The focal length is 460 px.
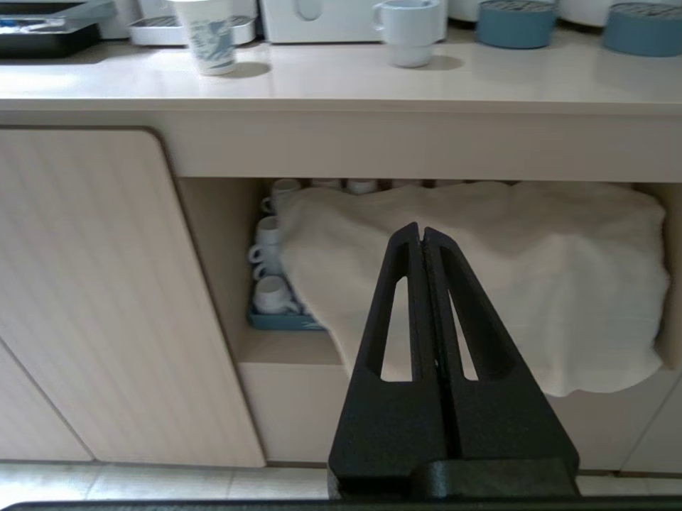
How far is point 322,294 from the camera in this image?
0.86m

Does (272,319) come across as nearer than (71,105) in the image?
No

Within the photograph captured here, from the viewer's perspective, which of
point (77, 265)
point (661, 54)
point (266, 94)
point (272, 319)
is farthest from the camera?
point (272, 319)

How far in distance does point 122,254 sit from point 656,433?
1.08m

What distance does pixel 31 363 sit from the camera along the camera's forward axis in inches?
36.49

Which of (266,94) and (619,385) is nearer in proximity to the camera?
(266,94)

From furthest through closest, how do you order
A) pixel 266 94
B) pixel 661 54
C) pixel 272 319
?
pixel 272 319
pixel 661 54
pixel 266 94

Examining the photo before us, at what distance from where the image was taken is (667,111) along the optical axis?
1.660 ft

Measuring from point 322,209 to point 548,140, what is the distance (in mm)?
454

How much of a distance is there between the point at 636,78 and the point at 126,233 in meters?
0.73

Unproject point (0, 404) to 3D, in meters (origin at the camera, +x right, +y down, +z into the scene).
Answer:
(-0.721, 0.319, 1.038)

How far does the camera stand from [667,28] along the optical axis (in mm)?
619

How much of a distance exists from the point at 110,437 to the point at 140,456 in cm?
9.0

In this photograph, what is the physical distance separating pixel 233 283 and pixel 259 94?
1.301 feet

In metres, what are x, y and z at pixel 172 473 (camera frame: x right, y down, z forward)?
(-0.405, 0.528, 1.141)

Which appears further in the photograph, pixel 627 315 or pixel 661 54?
pixel 627 315

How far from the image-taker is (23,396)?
1.01 m

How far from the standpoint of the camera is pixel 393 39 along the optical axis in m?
0.61

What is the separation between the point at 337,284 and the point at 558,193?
0.47 metres

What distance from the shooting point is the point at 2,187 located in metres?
0.67

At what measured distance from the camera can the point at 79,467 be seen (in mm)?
1176

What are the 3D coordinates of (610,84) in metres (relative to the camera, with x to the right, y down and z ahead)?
(0.344, -0.219, 0.559)

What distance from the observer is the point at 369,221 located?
877 mm
